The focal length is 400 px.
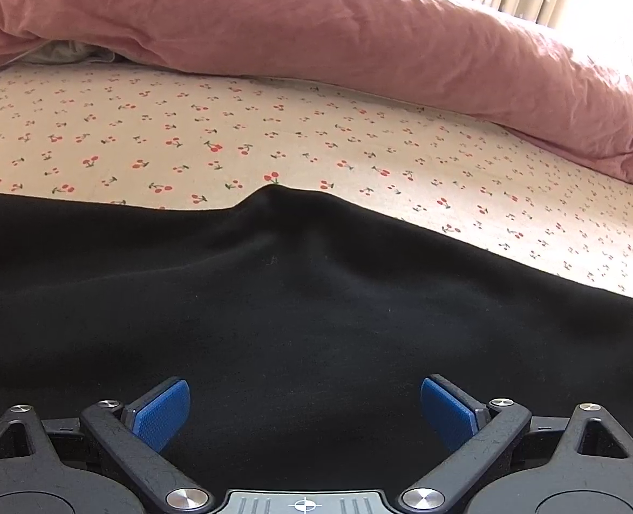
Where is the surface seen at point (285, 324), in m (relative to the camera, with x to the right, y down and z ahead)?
(-0.015, 0.033, 0.197)

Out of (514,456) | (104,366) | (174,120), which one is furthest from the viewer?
(174,120)

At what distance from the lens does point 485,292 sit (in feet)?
0.792

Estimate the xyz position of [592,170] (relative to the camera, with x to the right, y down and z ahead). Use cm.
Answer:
(50.7, -16.7, 60.5)

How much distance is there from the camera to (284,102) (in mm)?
438

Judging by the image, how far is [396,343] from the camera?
20.3 centimetres

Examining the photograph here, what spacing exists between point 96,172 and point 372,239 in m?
0.214

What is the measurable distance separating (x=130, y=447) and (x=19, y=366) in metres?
0.119

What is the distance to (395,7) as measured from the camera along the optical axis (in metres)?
0.435

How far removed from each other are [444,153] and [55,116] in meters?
0.417

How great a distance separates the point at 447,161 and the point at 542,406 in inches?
11.46

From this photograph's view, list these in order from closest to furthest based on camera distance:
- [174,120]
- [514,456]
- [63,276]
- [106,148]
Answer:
[514,456]
[63,276]
[106,148]
[174,120]

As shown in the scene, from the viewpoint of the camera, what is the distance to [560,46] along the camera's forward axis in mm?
551

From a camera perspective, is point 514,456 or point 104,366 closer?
point 514,456

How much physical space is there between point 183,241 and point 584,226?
1.438 ft

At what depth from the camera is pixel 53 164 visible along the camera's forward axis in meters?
0.274

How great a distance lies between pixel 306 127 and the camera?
0.397m

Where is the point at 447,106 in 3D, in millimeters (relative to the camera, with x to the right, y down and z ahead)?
(184, -214, 522)

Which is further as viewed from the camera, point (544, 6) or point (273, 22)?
point (544, 6)

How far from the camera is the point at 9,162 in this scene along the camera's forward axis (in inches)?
10.49

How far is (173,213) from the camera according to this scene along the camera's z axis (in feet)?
0.783

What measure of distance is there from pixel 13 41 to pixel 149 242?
457mm

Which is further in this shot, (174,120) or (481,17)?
(481,17)
